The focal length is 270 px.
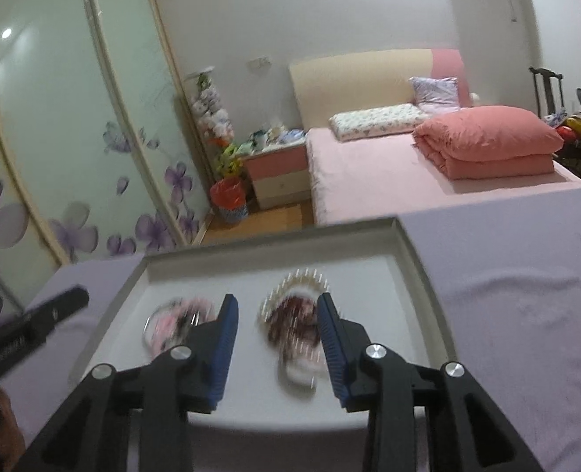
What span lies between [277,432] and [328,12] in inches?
90.47

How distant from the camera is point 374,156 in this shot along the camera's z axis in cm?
131.6

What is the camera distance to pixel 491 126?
2.713 feet

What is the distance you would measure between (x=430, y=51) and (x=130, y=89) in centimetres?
217.1

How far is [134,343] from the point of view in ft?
0.789

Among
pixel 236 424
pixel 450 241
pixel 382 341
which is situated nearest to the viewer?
pixel 236 424

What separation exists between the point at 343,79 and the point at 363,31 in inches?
18.23

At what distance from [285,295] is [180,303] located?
112 millimetres

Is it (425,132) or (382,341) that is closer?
(382,341)

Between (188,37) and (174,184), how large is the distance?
1263 mm

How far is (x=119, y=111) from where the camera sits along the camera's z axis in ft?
3.784

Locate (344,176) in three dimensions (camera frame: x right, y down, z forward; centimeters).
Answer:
(24.9, -27.1, 119.9)

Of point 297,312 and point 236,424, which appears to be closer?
point 236,424

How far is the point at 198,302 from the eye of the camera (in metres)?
0.259

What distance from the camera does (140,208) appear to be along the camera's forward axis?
132.4 cm

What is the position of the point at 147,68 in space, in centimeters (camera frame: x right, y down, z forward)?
(-96.9, -116.2, 140.2)

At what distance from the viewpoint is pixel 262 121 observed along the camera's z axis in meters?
2.026

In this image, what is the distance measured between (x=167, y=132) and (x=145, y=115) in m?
0.271

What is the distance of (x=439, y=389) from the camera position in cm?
6.4

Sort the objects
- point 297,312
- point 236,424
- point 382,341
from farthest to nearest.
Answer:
point 297,312 → point 382,341 → point 236,424

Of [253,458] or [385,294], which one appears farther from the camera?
[385,294]

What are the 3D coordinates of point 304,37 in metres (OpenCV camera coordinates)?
(0.125, -1.501, 1.642)

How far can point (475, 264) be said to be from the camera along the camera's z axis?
0.226 metres
